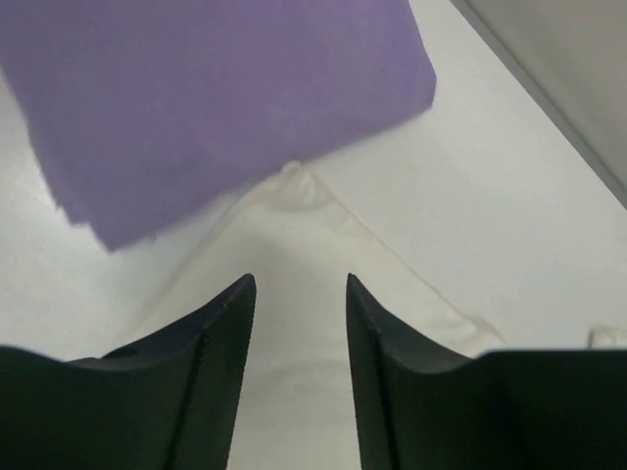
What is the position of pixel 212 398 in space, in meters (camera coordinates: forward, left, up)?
(0.085, 0.023, -0.035)

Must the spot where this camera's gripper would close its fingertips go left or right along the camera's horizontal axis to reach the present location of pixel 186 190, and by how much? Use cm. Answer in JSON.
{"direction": "left", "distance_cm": 6.4}

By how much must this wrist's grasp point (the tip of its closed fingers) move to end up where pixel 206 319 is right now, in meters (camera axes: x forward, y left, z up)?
(-0.051, 0.021, -0.004)

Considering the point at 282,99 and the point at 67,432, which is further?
the point at 282,99

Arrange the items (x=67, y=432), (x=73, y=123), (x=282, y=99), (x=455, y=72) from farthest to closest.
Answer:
(x=455, y=72) > (x=282, y=99) > (x=73, y=123) > (x=67, y=432)

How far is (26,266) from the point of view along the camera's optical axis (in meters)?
0.206

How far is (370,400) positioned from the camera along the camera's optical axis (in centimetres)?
7.5

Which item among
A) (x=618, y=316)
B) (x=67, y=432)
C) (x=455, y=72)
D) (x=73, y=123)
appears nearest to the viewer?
(x=67, y=432)

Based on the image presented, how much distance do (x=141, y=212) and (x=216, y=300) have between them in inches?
4.46

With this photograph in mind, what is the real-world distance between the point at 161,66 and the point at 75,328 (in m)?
0.153

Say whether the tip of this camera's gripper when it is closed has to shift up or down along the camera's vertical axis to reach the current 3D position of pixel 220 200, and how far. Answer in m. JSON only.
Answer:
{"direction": "up", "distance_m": 0.041}

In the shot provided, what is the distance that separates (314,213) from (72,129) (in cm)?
14.8

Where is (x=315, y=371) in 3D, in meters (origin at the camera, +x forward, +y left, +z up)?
(0.270, -0.002, -0.093)

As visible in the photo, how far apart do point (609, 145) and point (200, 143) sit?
381 mm

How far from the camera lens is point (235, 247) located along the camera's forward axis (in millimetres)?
247

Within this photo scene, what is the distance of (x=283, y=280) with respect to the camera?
0.851 feet

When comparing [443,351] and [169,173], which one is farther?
[169,173]

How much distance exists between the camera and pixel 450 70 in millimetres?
301

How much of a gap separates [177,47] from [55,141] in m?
0.079

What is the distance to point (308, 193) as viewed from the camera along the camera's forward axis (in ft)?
0.865

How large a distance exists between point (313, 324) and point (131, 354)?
201mm

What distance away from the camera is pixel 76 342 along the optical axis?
0.216 metres

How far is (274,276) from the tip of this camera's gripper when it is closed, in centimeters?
11.0

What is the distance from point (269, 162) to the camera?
0.774ft

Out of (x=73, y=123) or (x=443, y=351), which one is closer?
(x=443, y=351)

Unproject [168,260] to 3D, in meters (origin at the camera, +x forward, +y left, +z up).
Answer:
(0.233, 0.088, -0.014)

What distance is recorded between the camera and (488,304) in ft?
1.068
